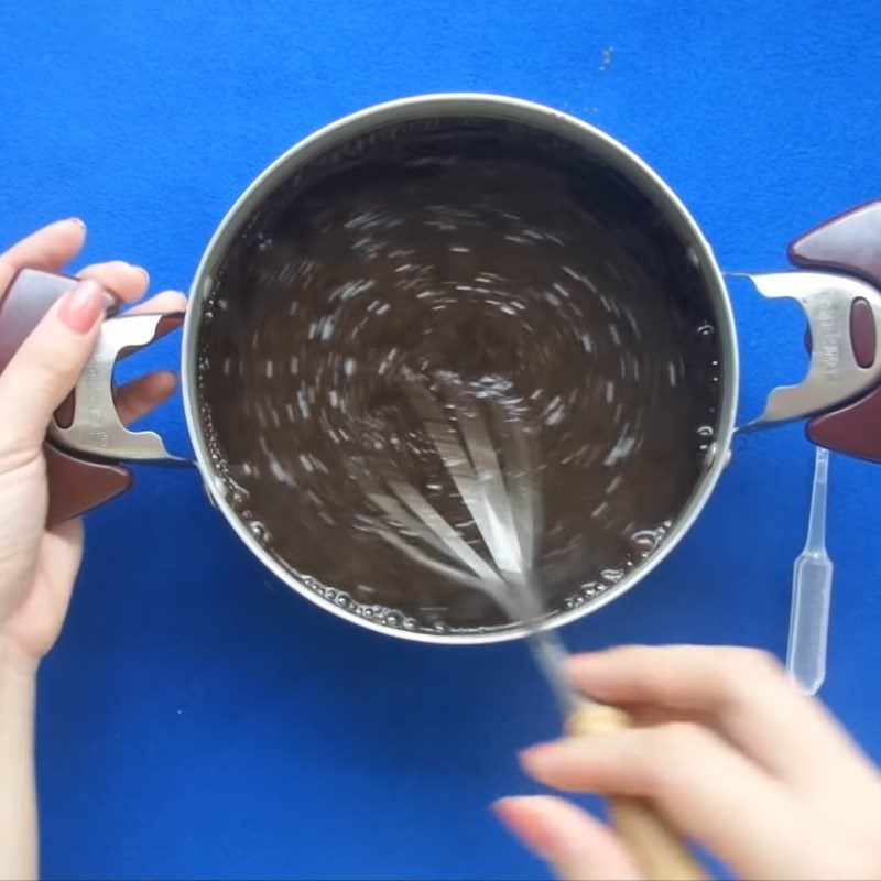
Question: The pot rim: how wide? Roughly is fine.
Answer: approximately 193 millimetres

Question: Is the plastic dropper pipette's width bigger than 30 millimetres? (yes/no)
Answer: no

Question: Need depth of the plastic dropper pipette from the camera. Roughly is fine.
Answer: approximately 595 millimetres

